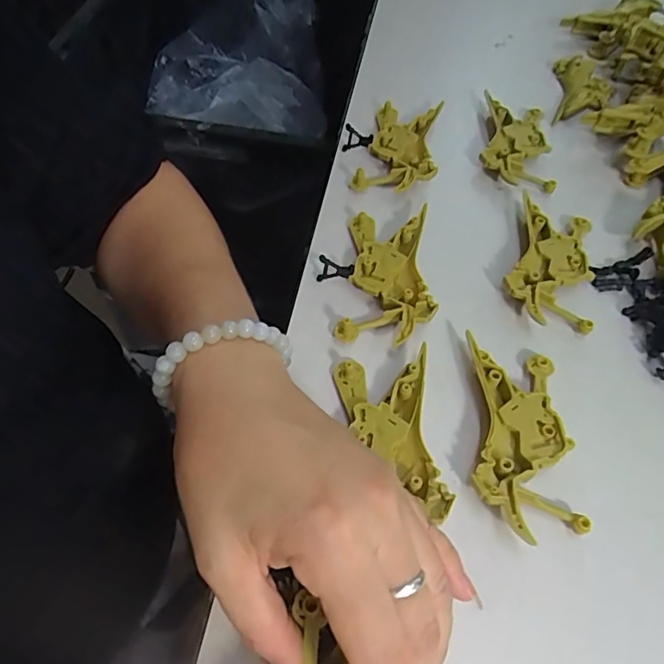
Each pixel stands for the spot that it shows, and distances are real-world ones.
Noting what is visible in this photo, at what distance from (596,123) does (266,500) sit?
1.216 ft

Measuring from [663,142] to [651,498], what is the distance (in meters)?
0.274

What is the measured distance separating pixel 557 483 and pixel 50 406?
0.266 m

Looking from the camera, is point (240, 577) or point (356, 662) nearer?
point (356, 662)

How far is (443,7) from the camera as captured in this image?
2.151ft

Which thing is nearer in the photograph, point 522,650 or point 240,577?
point 240,577

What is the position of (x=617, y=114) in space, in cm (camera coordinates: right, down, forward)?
(20.6, -15.7, 38.5)

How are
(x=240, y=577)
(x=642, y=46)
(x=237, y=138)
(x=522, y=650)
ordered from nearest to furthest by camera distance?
(x=240, y=577) → (x=522, y=650) → (x=642, y=46) → (x=237, y=138)

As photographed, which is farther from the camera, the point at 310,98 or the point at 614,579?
the point at 310,98

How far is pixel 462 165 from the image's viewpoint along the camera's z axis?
38.9 centimetres

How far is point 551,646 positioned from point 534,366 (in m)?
0.130

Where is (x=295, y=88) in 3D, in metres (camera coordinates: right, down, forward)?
(-0.055, -0.367, 0.804)

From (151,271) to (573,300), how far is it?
0.237 meters

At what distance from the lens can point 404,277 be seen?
30.9 cm

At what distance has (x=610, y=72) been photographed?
45.5 centimetres

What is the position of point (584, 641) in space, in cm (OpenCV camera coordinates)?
(10.5, 12.8, 22.1)

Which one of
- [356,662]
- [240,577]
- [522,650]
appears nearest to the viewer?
[356,662]

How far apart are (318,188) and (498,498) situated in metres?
0.427

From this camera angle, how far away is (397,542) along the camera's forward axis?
0.166 meters

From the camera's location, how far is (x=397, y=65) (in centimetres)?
79.0

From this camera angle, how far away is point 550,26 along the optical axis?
0.504 meters

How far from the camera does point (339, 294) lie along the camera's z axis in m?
0.314

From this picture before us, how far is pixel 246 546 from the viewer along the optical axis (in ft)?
0.557
